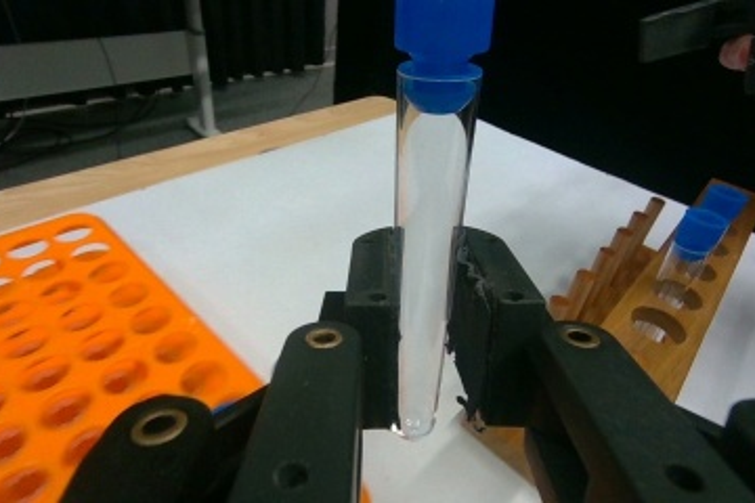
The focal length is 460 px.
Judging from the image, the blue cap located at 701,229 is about 22 millimeters long.
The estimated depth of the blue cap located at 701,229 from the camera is 189 millimeters.
